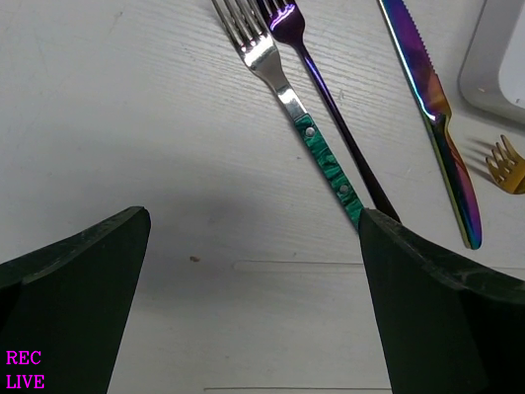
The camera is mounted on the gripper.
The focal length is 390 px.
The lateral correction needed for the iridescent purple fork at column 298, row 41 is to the right.
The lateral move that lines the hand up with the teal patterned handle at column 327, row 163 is 4.6cm to the right.
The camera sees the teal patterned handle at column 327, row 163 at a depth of 26.2cm.
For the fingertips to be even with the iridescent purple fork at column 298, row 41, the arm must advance 14.8cm.
